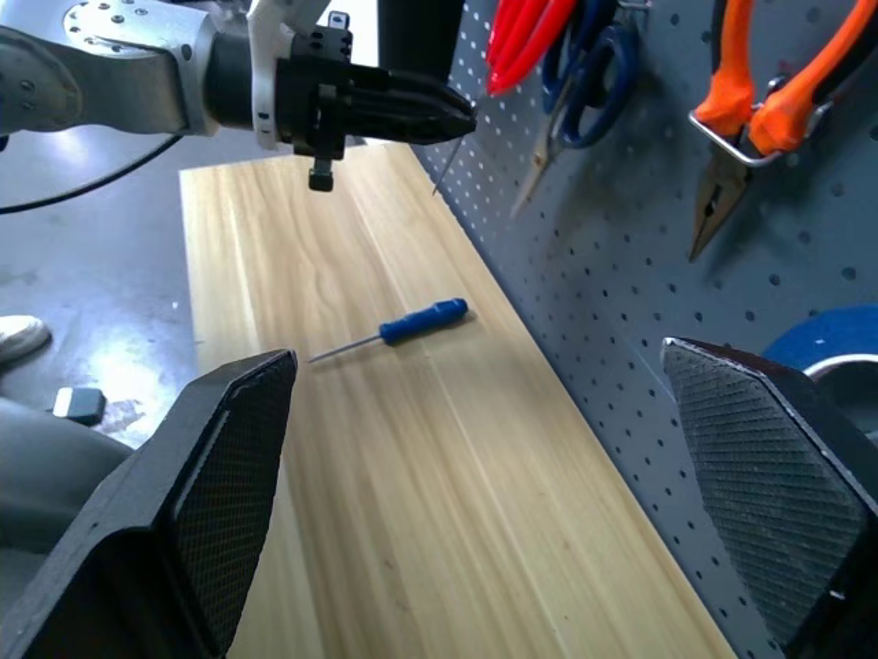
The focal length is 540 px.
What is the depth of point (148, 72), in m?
0.28
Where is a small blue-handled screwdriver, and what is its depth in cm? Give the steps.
Location: (446, 312)
Edges: (312, 357), (467, 306)
Size in pixels = √((467 − 312)² + (357 − 306)²) = 163 px
Actual size ≈ 14.9 cm
Depth = focal length × actual size ÷ size in pixels = 540 × 14.9 ÷ 163 = 49.4 cm
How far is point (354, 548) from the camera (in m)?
0.36
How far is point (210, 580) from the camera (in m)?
0.07
